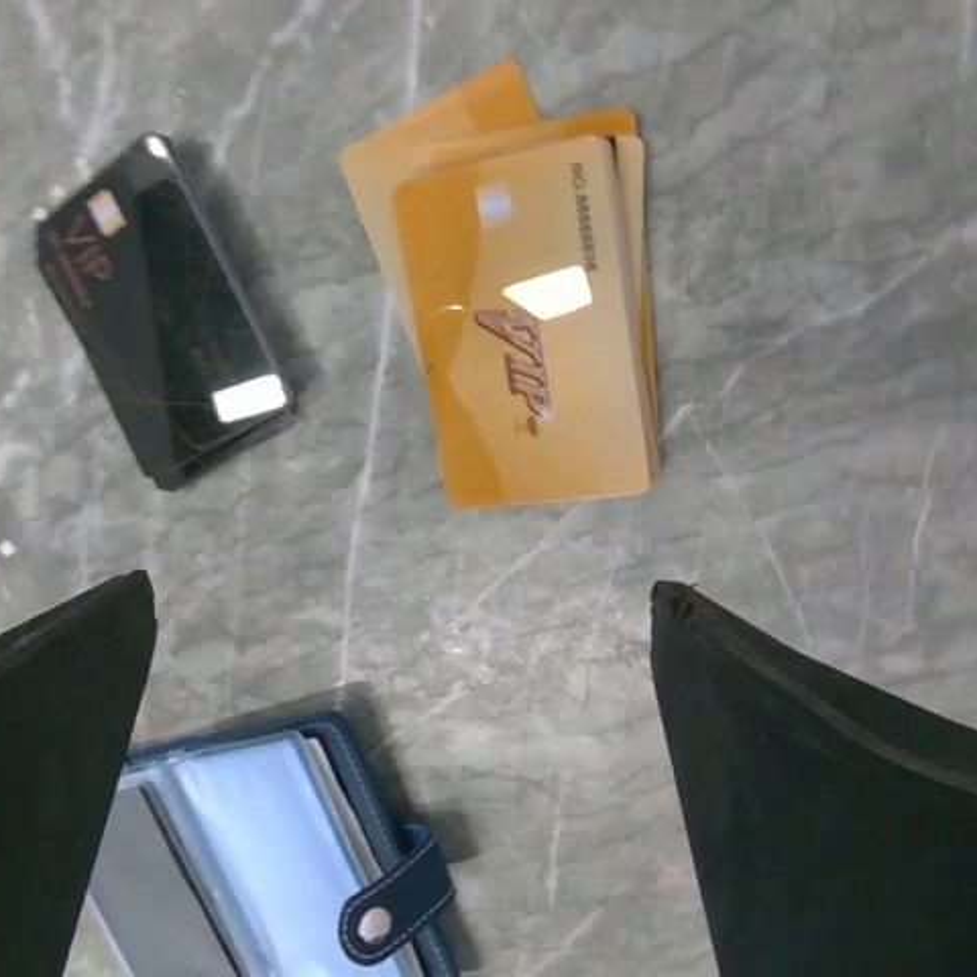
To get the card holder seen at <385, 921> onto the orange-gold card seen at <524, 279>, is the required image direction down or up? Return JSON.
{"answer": "up"}
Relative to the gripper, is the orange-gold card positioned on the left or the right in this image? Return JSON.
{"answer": "right"}
